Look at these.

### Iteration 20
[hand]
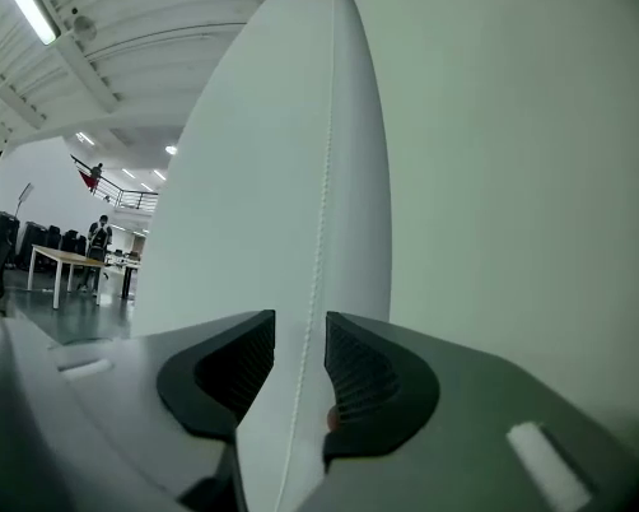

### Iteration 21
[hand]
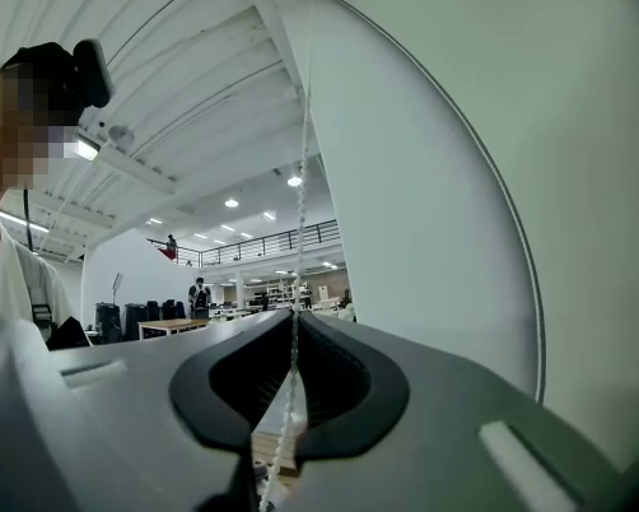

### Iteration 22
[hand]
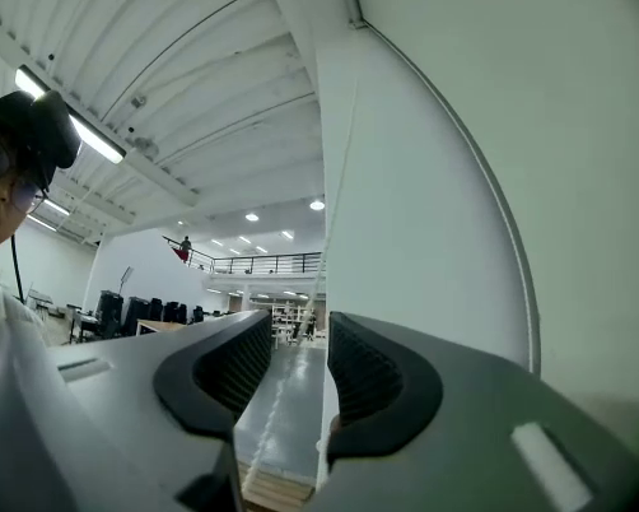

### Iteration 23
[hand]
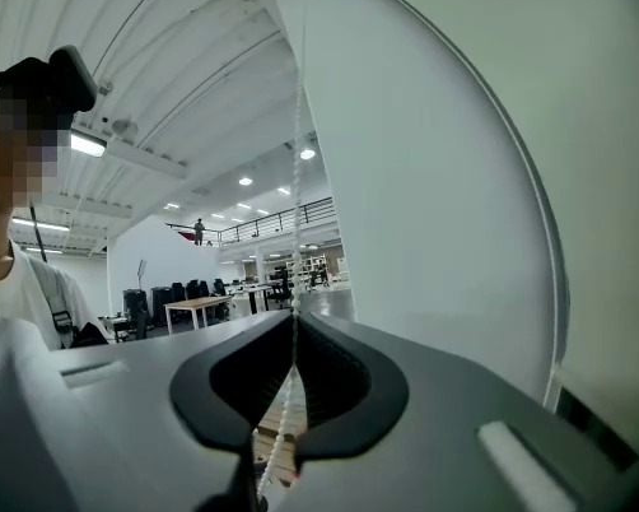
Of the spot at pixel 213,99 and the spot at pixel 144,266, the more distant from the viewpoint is the spot at pixel 144,266.
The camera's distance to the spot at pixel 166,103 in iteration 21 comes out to 89.0 cm.
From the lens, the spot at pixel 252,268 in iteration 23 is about 493.8 cm away.
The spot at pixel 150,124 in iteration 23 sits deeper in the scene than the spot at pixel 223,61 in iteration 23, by 27.6 cm.
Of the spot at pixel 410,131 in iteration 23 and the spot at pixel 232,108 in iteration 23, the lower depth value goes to the spot at pixel 410,131 in iteration 23.
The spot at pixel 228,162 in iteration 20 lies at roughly 12.9 cm from the camera.
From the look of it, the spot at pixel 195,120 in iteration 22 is 104.9 cm from the camera.
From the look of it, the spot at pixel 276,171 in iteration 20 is 13.2 cm from the camera.
